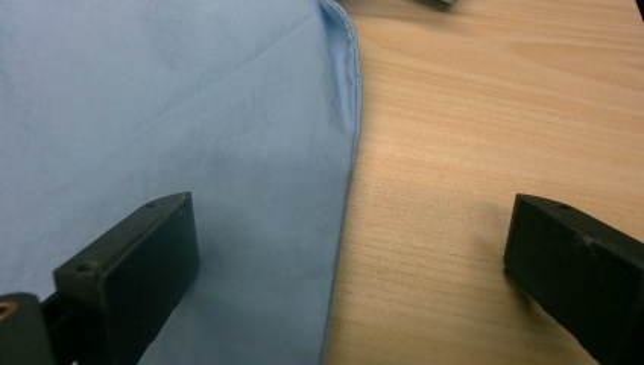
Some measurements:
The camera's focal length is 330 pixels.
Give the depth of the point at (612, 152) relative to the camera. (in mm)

That's 116 mm.

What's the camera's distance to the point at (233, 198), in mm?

Maybe 108 mm.

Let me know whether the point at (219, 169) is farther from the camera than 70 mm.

yes

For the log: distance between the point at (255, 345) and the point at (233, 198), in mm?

I'd say 45 mm.

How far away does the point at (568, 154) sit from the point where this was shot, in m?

0.116 m.

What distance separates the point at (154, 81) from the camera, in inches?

Approximately 5.2 in.

